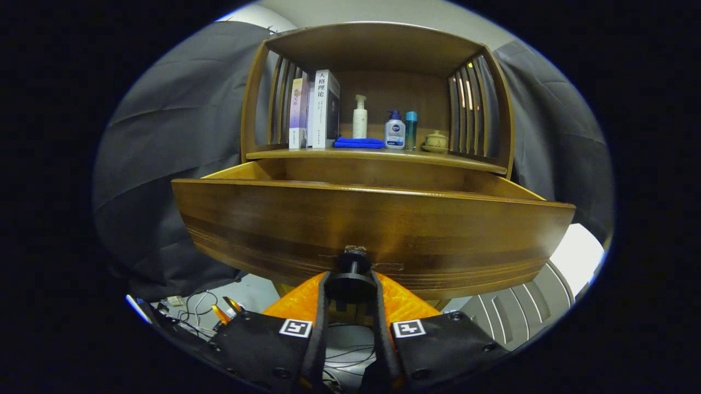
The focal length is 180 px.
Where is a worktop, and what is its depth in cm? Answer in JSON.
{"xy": [378, 156], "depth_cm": 28.3}
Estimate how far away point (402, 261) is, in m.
0.15
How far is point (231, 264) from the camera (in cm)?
18.2
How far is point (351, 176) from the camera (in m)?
0.41
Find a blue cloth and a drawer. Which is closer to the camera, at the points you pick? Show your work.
Blue cloth: pixel (358, 143), depth: about 44.2 cm
Drawer: pixel (372, 229), depth: about 13.9 cm
Compare the depths: 13.9 < 44.2
Closer: drawer
